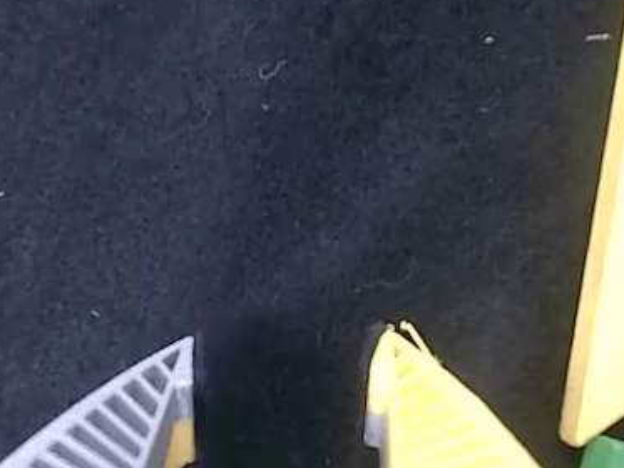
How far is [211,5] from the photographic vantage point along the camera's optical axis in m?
0.136

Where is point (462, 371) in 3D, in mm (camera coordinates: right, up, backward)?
(26, -24, -137)

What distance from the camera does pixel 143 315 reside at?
0.434 feet

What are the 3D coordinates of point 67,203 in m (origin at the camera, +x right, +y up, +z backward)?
(-0.044, 0.006, -0.133)

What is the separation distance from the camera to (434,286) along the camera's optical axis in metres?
0.137

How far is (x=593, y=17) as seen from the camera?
0.141 meters

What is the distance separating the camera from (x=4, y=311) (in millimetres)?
131

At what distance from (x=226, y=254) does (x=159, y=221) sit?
0.53 inches

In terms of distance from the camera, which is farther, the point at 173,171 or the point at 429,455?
the point at 173,171

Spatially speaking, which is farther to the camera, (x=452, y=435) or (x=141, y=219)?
(x=141, y=219)

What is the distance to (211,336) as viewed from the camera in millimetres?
133

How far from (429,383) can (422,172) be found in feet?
0.131

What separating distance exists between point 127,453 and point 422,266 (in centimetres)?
6.2

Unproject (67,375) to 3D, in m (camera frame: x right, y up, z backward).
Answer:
(-0.043, -0.025, -0.131)

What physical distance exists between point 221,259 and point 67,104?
3.9cm

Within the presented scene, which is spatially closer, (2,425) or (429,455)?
(429,455)

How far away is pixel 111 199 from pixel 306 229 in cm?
3.5

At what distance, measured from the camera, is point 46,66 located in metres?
0.134

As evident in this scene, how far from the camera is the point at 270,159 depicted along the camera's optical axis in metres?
0.135

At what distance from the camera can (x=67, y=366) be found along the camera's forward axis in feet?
0.430

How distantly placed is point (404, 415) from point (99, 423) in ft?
0.141
